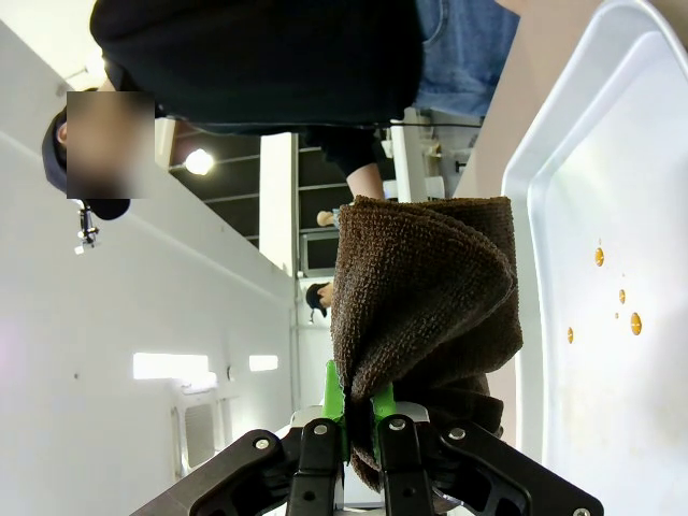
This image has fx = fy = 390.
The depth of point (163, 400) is 2.369 meters.
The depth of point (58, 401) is 1.475 meters.
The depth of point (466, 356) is 0.135 meters.
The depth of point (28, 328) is 1.375 meters.
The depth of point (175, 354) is 2.604 meters.
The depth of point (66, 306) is 1.645 meters.
